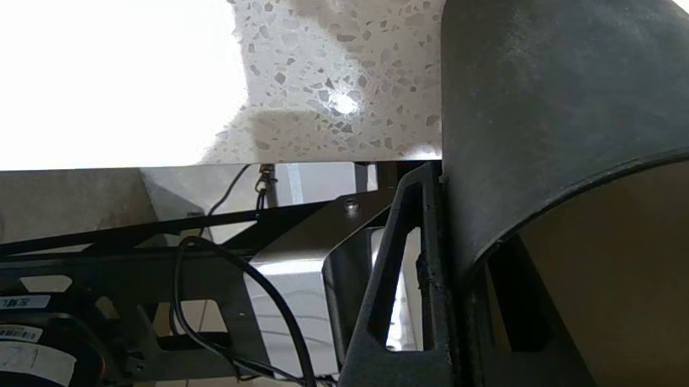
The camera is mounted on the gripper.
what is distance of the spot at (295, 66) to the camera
195mm

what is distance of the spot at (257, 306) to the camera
382mm

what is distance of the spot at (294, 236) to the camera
362mm

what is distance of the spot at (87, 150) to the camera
216mm

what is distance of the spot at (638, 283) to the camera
138mm

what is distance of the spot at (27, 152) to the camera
217mm

